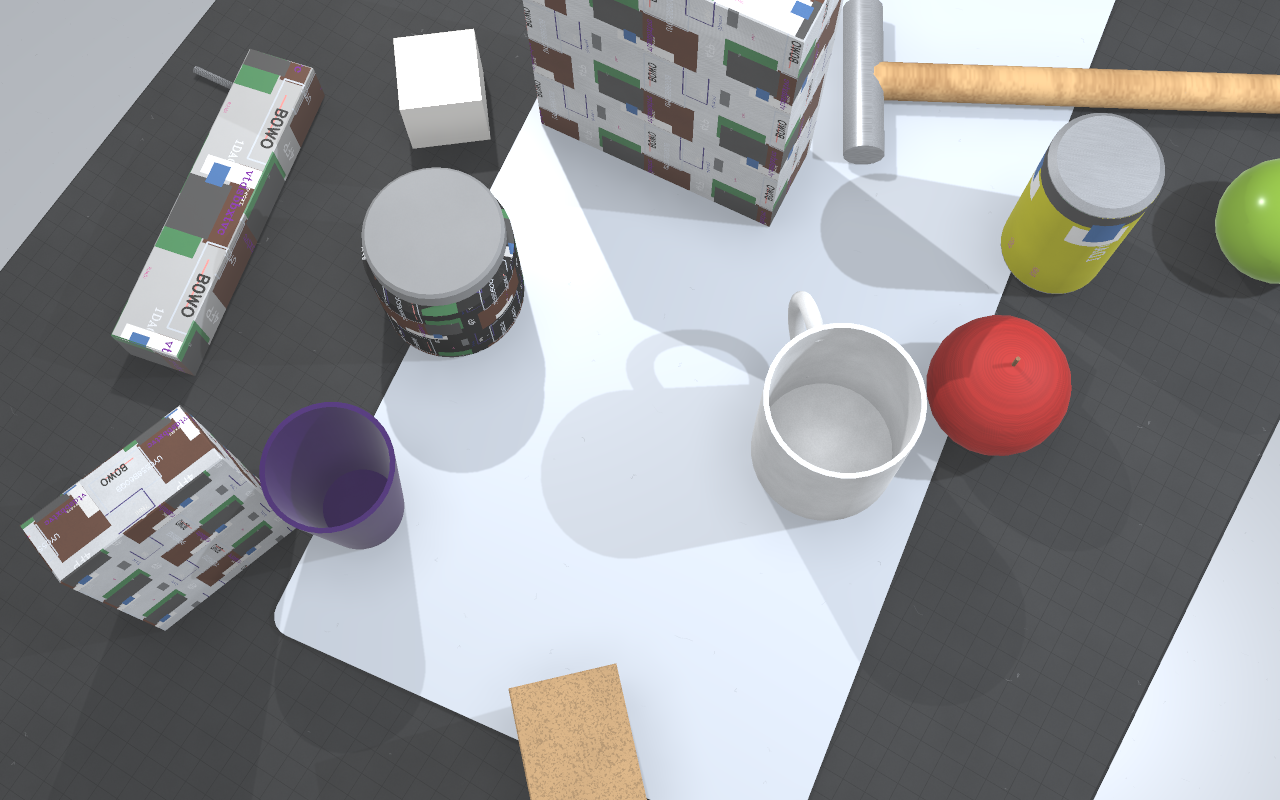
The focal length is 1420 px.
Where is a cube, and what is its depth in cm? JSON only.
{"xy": [441, 88], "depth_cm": 90.0}
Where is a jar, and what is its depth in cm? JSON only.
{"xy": [443, 261], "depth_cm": 81.2}
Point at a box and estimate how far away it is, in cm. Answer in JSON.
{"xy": [220, 213], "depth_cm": 89.2}
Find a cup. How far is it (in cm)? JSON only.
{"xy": [334, 475], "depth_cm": 86.5}
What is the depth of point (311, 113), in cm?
94.5
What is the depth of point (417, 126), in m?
0.919
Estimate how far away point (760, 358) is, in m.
0.896
